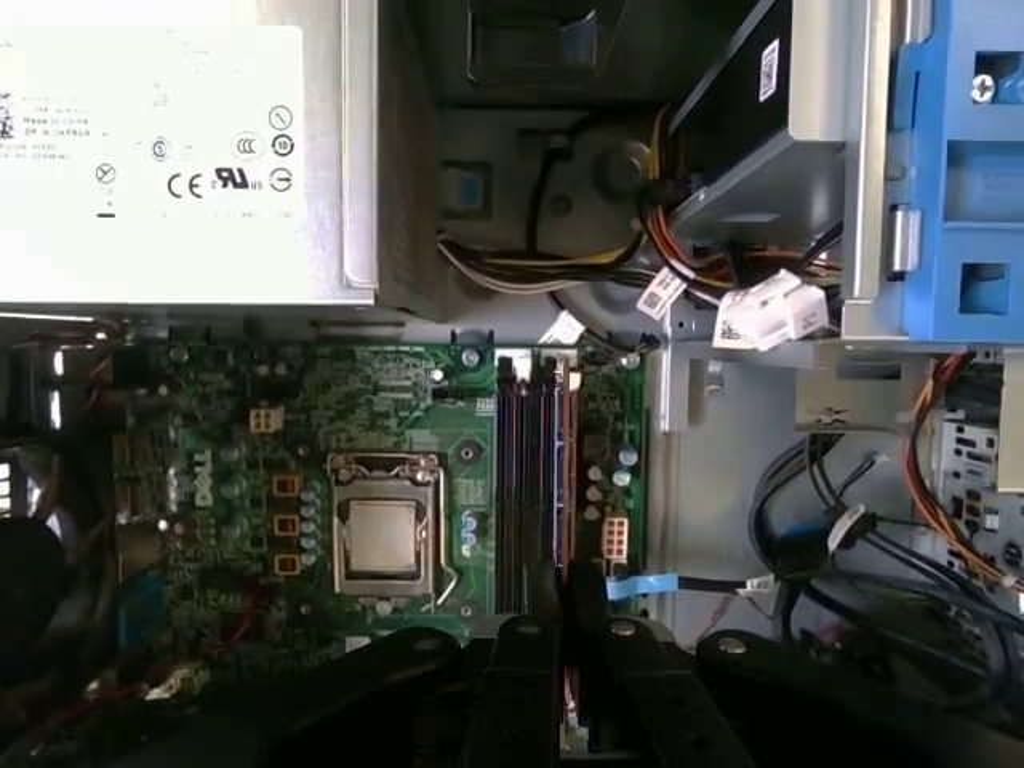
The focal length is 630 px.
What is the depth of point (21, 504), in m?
0.20
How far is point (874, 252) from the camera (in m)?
0.14
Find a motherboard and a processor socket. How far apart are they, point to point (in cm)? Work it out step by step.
Motherboard: at (340, 495), depth ≈ 28.5 cm
Processor socket: at (389, 495), depth ≈ 28.7 cm
Difference across the image ≈ 2.2 cm
Depth difference = 28.7 - 28.5 = 0.2 cm
Straight-line distance = sqrt(difference across the image^2 + depth difference^2) = sqrt(2.2^2 + 0.2^2) = 2.2 cm
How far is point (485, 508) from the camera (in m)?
0.29
